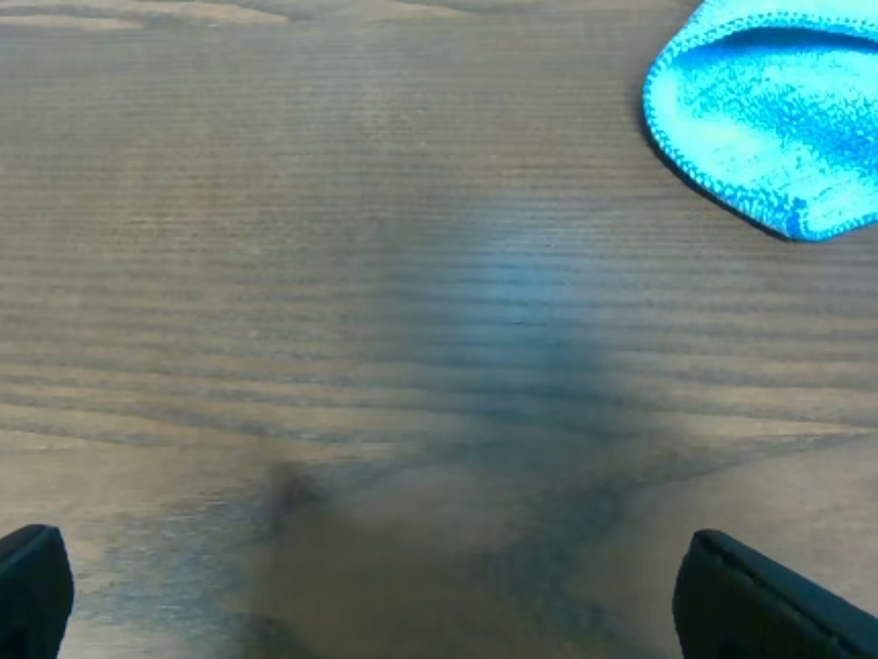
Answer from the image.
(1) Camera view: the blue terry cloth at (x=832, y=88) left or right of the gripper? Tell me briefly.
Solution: Hmm, right.
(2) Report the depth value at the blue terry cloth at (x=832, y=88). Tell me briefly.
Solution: It's about 206 millimeters away.
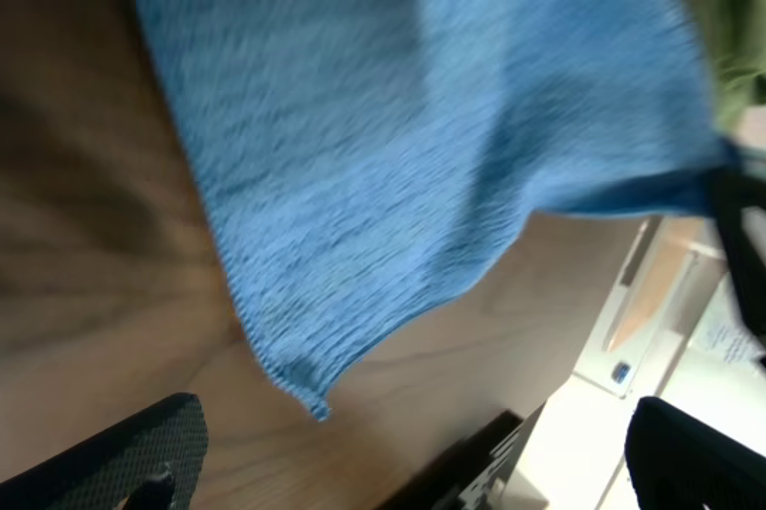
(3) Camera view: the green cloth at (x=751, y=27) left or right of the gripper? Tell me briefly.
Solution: Hmm, right.
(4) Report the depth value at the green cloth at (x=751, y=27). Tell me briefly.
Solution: It's about 341 millimeters away.
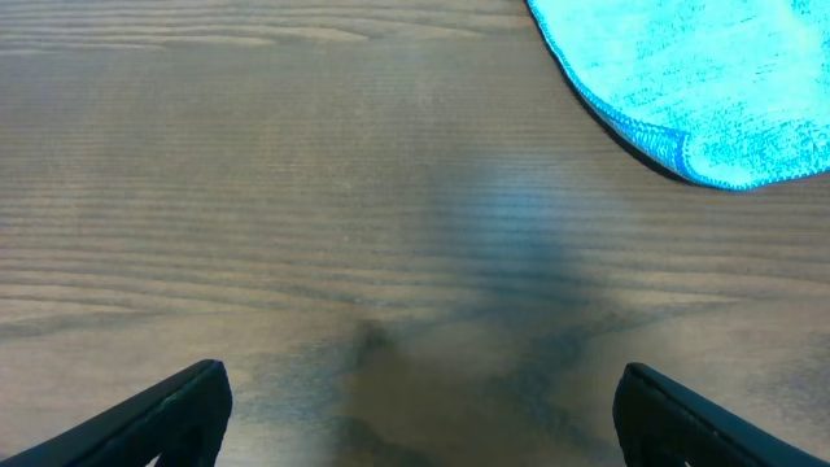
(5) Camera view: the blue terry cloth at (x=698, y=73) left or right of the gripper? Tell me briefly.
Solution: Hmm, right.
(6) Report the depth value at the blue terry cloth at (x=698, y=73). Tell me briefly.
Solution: It's about 231 millimeters away.
